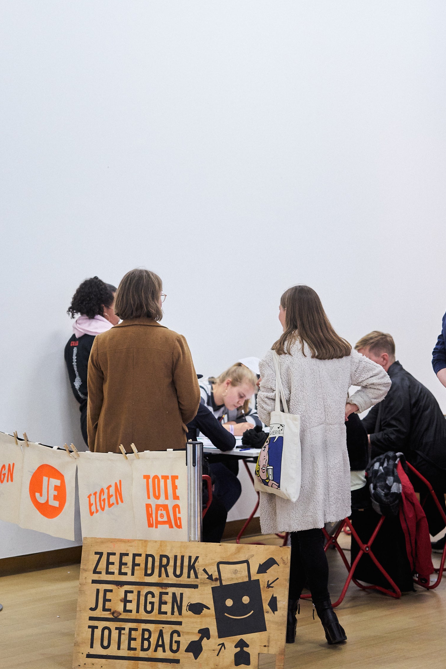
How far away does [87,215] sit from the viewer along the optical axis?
5.00 meters

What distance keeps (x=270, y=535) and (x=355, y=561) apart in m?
1.81

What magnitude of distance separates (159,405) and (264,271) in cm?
252

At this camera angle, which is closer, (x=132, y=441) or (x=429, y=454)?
(x=132, y=441)

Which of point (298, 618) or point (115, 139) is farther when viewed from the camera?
point (115, 139)

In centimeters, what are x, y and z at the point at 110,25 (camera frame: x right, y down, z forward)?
(-66, -181, 510)

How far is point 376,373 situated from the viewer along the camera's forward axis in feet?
11.7

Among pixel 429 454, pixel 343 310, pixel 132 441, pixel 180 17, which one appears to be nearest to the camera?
pixel 132 441

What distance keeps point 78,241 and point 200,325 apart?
3.35ft

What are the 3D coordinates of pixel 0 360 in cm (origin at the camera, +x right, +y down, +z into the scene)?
(-119, 14, 467)

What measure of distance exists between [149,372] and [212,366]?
2.11m

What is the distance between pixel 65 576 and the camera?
15.4 ft

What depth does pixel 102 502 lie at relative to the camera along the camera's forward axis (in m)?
3.36

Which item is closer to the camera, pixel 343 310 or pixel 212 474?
pixel 212 474

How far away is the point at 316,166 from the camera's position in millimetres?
6206

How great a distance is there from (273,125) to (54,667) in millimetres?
3926

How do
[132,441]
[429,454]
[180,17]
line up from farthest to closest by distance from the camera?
[180,17] > [429,454] > [132,441]

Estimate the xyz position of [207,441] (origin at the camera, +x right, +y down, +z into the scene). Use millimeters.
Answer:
(-78, 553, 4498)

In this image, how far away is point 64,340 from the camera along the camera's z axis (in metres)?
4.92

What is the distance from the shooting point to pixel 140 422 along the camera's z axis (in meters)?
3.54

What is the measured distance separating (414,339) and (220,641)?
429 centimetres

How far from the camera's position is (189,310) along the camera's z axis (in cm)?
552

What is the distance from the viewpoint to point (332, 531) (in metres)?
4.64
